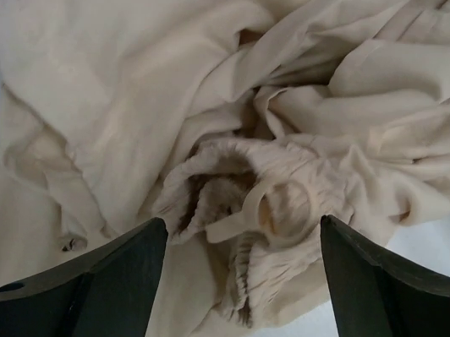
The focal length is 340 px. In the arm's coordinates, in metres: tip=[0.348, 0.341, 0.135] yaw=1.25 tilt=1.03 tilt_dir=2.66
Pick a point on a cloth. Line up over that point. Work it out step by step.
Cloth: pixel (160, 95)
Spot straight below the gripper: (240, 224)
Error right in the picture ≈ -0.038 m
Error up in the picture ≈ 0.077 m
Picture right, in the arm's axes = (cos(yaw), sin(yaw)) = (cos(1.25), sin(1.25)) = (0.315, 0.949)
Picture up, in the arm's axes = (-sin(yaw), cos(yaw)) = (-0.949, 0.315)
Move = error right * picture right + error up * picture up = -0.038 * (0.315, 0.949) + 0.077 * (-0.949, 0.315) = (-0.085, -0.012) m
New position = tip + move = (0.348, 0.341) + (-0.085, -0.012) = (0.263, 0.329) m
Distance to move = sqrt((-0.085)^2 + (-0.012)^2) = 0.086 m
Lined up before the move (within 0.02 m)? 0.086 >= 0.02, so no
